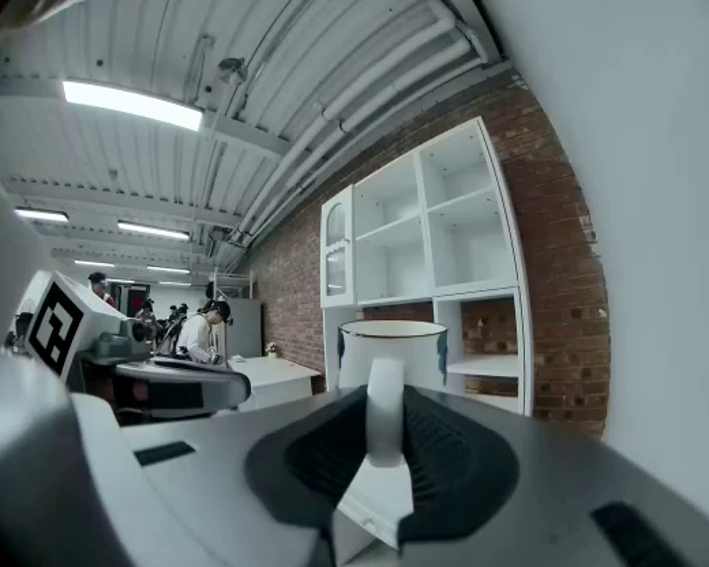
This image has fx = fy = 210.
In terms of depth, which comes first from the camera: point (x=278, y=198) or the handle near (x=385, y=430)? handle near (x=385, y=430)
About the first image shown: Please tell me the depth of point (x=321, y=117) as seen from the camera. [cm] 125
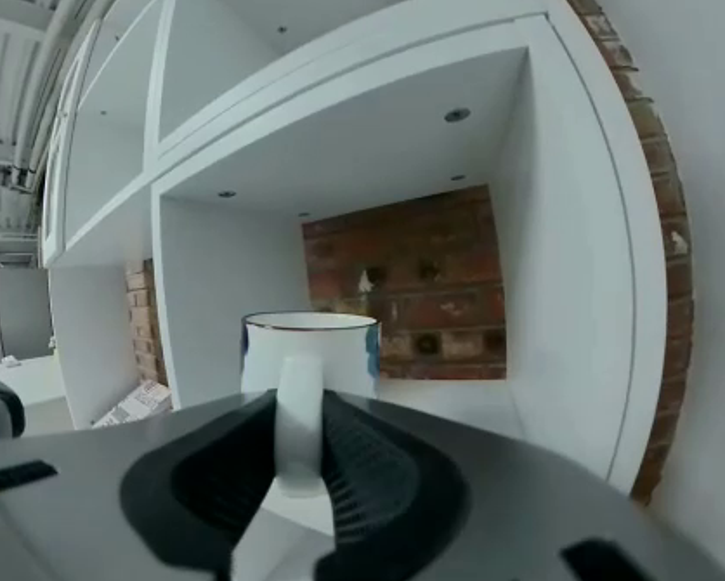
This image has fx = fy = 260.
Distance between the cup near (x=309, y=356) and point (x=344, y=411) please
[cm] 3
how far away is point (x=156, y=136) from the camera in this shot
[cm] 16
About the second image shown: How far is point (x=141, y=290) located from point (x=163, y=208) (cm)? 81
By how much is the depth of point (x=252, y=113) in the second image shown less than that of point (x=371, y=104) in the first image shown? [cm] 98
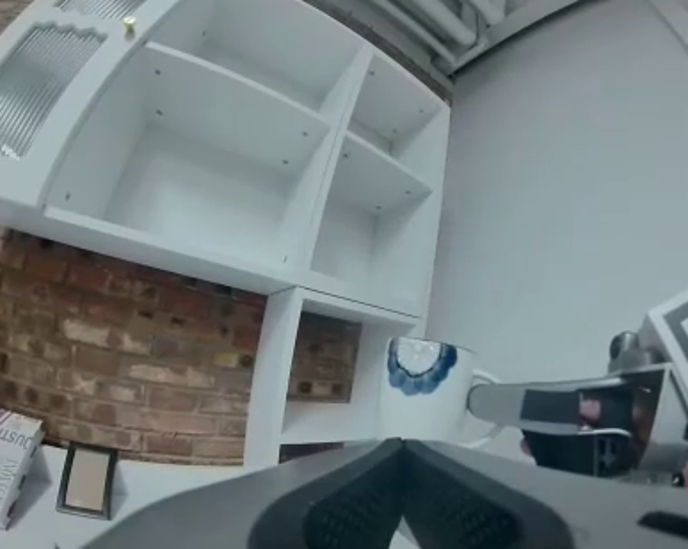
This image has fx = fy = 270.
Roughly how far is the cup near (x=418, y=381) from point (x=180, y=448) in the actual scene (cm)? 71
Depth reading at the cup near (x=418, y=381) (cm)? 17
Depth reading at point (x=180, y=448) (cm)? 56
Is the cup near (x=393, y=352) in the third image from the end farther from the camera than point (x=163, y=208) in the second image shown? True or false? False.
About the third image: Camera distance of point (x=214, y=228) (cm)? 63
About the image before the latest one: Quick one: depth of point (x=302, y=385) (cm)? 10
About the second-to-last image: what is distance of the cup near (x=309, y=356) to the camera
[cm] 12
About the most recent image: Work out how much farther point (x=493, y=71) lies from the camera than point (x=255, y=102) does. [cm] 59
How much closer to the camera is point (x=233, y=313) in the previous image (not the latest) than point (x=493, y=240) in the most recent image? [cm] 61
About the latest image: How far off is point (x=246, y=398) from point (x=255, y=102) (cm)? 68
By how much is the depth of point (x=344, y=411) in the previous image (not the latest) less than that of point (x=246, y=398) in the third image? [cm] 57
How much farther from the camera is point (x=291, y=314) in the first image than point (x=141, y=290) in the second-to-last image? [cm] 159
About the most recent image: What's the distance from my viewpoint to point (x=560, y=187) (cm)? 68
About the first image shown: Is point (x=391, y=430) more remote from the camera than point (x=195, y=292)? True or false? False.
